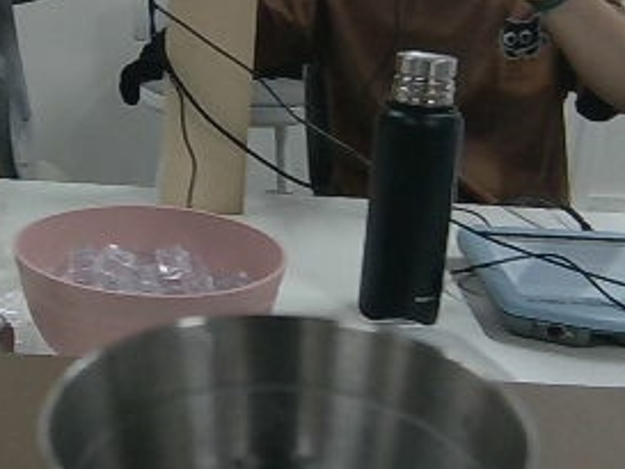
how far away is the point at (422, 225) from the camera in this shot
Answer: roughly 88.7 cm
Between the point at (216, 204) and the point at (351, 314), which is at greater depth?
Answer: the point at (216, 204)
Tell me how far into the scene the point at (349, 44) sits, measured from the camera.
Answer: roughly 160.9 cm
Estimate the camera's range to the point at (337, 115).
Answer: roughly 165.6 cm
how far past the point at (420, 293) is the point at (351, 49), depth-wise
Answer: roughly 70.0 cm
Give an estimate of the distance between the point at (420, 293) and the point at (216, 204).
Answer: roughly 32.2 cm
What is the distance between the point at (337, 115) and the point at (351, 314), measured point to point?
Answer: roughly 77.0 cm
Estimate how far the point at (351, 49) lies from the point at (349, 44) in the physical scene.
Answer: roughly 0.8 cm
